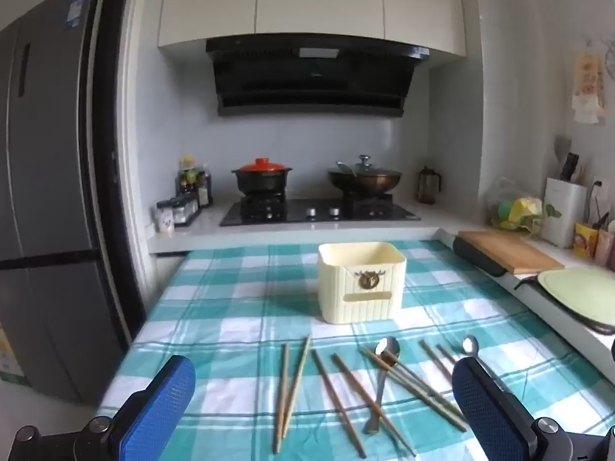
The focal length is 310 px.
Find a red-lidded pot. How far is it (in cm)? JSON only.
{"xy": [259, 178], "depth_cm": 113.9}
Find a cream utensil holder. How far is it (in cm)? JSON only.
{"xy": [361, 277], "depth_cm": 56.5}
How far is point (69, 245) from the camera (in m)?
0.820
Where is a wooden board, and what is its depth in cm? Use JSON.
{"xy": [508, 250], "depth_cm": 78.2}
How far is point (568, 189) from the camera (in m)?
0.816
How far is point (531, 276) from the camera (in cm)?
64.0
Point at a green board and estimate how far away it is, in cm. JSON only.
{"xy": [566, 288], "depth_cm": 56.1}
